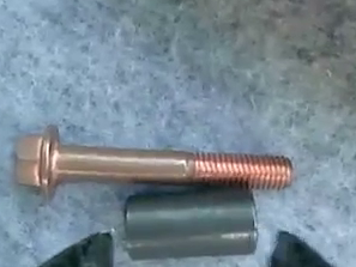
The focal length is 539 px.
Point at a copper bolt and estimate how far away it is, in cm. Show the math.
Pixel: (149, 164)
Endpoints: (14, 159), (280, 156)
Span in pixels = √((280 − 14)² + (159 − 156)²) = 266 px
True span ≈ 7.5 cm
Distance = focal length × true span / span in pixels = 539 × 7.5 / 266 = 15.2 cm
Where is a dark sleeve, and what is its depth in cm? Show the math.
Pixel: (190, 226)
Endpoints: (124, 226), (255, 219)
Span in pixels = √((255 − 124)² + (226 − 219)²) = 131 px
True span ≈ 3.6 cm
Distance = focal length × true span / span in pixels = 539 × 3.6 / 131 = 14.8 cm
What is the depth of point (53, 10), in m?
0.163
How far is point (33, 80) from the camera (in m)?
0.164
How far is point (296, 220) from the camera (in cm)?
16.2
